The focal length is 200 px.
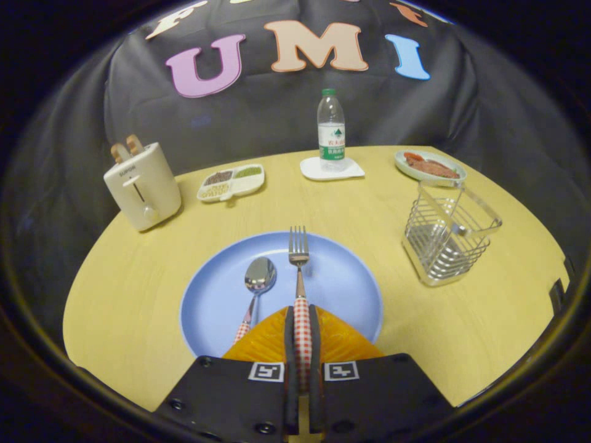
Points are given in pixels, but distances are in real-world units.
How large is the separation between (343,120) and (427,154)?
1.035ft

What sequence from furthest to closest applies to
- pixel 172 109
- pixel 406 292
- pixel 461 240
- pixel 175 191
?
pixel 172 109, pixel 175 191, pixel 461 240, pixel 406 292

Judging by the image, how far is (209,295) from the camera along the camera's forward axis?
0.206 metres

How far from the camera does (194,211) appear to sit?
393 mm

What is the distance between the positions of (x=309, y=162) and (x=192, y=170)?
48.6cm

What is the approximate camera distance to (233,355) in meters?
0.074

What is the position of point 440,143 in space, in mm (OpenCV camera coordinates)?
(642, -416, 665)

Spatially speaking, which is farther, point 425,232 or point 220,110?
point 220,110

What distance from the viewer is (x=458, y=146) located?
0.660 meters

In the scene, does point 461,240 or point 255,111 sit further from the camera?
point 255,111

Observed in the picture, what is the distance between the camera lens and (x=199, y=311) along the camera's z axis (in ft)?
0.602

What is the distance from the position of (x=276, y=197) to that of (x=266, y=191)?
43 mm

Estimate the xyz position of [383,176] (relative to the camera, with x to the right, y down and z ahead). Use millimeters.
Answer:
(209, -125, 441)

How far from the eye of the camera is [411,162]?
1.473ft

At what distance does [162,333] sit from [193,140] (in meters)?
0.717

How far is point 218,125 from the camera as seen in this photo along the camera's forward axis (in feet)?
1.990

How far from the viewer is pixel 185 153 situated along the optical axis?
0.657m

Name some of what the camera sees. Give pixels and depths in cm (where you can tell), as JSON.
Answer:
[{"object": "water bottle", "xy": [331, 132]}, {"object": "cream toaster", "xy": [143, 184], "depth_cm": 29.7}, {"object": "fork", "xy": [298, 258], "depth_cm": 20.0}, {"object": "wire cutlery holder", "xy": [447, 237]}, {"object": "blue plate", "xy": [343, 289], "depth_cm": 19.9}, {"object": "spoon", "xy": [258, 280], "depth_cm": 21.6}]
